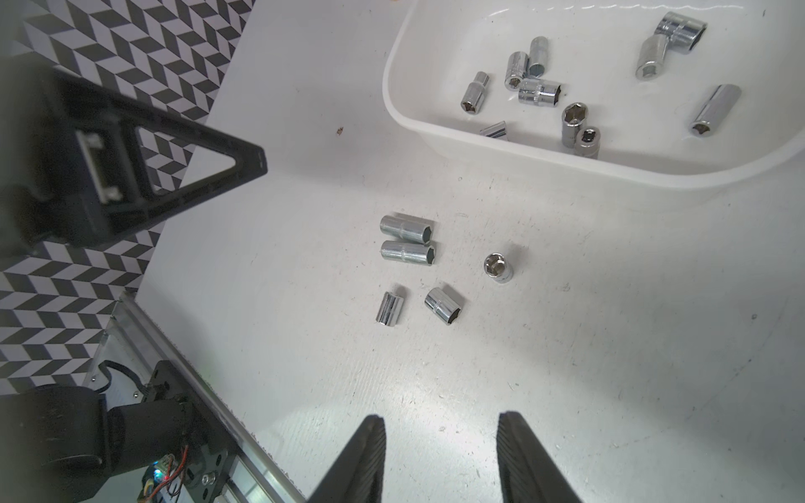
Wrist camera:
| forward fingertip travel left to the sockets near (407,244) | 16 cm. |
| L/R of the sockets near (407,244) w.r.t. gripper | Left. |
